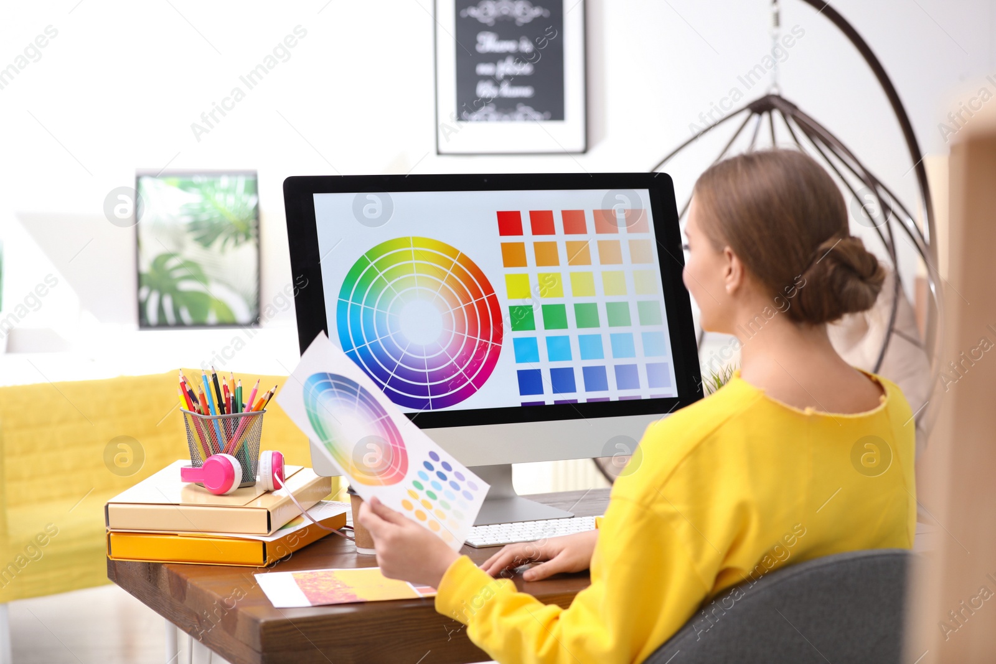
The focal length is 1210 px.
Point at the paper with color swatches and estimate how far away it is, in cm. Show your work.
Position in the image: (381, 444)
Opposite edges: (297, 366), (470, 528)
Apparent size = √((470 − 297)² + (528 − 366)²) = 237 px
Physical size ≈ 29.3 cm
Depth = focal length × physical size ÷ apparent size = 1210 × 29.3 ÷ 237 = 149.6 cm
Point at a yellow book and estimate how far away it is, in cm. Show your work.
Position in the image: (225, 542)
Opposite edges: (108, 554), (345, 524)
Apparent size = √((345 − 108)² + (554 − 524)²) = 239 px
Physical size ≈ 32.1 cm
Depth = focal length × physical size ÷ apparent size = 1210 × 32.1 ÷ 239 = 162.5 cm
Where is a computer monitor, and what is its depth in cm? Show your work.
Position in the image: (502, 308)
Opposite edges: (290, 245), (696, 368)
Apparent size = √((696 − 290)² + (368 − 245)²) = 424 px
Physical size ≈ 64.8 cm
Depth = focal length × physical size ÷ apparent size = 1210 × 64.8 ÷ 424 = 184.9 cm
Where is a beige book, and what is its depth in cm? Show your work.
Position in the image: (211, 508)
Opposite edges: (104, 509), (331, 492)
Apparent size = √((331 − 104)² + (509 − 492)²) = 228 px
Physical size ≈ 30.7 cm
Depth = focal length × physical size ÷ apparent size = 1210 × 30.7 ÷ 228 = 162.9 cm
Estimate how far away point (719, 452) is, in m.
1.327
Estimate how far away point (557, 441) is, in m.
1.832
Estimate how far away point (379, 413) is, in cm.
151.9
